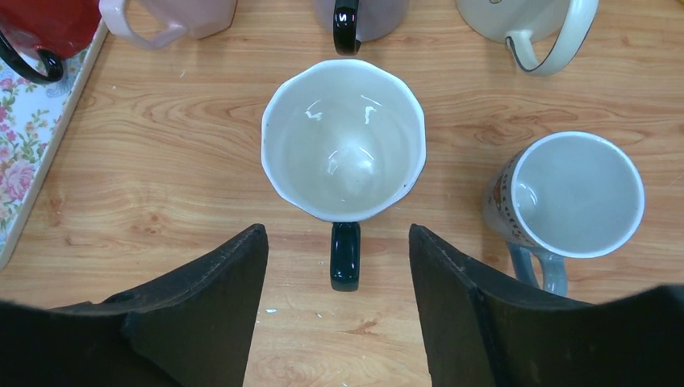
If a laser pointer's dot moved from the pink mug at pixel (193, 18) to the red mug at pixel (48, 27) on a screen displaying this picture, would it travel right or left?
left

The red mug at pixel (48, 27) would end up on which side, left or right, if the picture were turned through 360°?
left

